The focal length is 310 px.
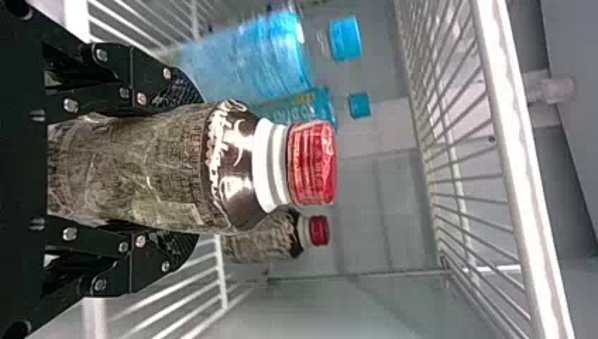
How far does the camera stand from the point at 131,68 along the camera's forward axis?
12.1cm

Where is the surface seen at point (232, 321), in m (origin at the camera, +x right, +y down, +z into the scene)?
(-0.083, 0.177, 0.352)

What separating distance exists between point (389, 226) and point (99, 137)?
0.449m

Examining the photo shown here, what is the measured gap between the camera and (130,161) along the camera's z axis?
121 mm

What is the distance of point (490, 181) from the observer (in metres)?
0.465

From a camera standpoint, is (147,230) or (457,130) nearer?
(147,230)

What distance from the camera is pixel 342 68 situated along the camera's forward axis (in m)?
0.530

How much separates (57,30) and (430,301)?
0.381 metres

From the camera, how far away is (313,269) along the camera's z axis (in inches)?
20.54

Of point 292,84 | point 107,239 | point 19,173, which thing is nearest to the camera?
point 19,173

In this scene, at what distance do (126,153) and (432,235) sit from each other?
46.7 cm

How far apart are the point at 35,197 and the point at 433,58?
0.340m

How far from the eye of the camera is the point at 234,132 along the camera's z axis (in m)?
0.117

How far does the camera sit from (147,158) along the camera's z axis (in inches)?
4.66

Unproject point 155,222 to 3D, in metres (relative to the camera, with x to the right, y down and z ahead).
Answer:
(-0.062, 0.023, 0.128)

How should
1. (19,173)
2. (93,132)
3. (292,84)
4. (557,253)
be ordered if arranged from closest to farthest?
(19,173)
(93,132)
(292,84)
(557,253)

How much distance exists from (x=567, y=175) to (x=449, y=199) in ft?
0.554

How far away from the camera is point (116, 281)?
0.111 metres

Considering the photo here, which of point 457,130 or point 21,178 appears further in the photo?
point 457,130

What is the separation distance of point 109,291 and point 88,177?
0.049 m

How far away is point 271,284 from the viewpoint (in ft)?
1.624

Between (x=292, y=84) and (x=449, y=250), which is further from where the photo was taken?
(x=449, y=250)

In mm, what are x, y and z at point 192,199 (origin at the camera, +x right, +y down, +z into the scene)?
(-42, 12, 114)
